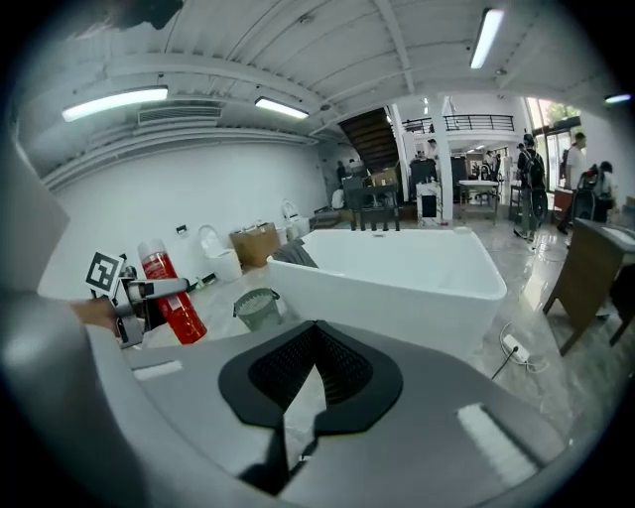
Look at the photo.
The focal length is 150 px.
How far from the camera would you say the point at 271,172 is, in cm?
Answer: 334 cm.
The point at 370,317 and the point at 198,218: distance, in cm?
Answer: 290 cm.
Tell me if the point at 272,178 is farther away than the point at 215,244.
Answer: Yes.
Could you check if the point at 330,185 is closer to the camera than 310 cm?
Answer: No.
